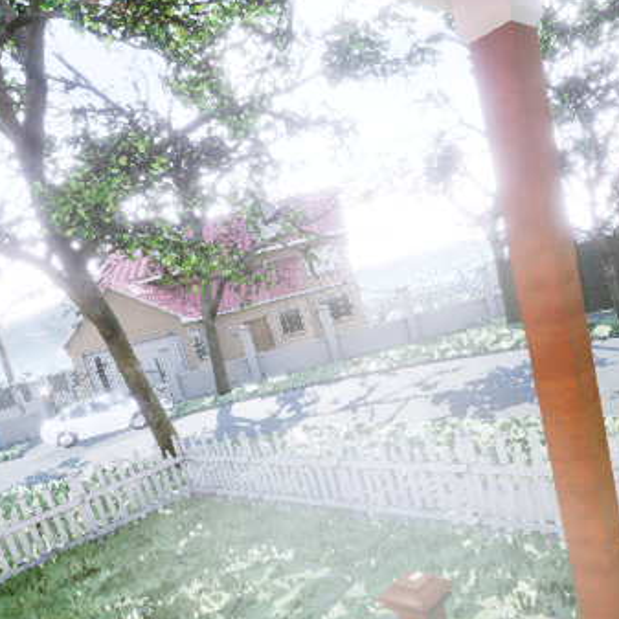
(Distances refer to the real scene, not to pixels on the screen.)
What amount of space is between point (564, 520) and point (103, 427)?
72.9ft

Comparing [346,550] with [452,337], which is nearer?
[346,550]

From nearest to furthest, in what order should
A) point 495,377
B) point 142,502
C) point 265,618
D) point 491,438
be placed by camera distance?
point 265,618 → point 491,438 → point 142,502 → point 495,377

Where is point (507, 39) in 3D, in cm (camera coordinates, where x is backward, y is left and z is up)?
(-194, -63, 82)

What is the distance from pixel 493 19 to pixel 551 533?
4.61m

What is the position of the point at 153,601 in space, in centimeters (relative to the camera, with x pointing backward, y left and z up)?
(-626, 171, -322)

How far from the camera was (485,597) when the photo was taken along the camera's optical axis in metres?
4.38

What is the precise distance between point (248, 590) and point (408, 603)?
187 inches

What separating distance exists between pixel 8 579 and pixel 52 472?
10218 millimetres

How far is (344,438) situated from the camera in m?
12.1

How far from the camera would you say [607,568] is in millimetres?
1934

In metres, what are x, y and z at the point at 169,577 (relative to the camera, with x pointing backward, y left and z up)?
(-6.82, 1.65, -3.21)

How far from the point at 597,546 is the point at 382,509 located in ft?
16.4

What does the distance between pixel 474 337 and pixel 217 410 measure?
10136 millimetres

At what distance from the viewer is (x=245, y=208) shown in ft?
30.3

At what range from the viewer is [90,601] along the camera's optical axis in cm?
640

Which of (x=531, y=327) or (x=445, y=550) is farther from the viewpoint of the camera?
(x=445, y=550)

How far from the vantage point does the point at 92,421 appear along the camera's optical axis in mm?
22311

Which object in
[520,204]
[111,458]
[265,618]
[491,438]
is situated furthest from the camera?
[111,458]

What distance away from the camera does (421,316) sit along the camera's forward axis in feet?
87.0

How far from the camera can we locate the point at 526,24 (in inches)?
77.9

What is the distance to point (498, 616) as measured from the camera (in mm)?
4084

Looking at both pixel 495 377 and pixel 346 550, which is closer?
pixel 346 550
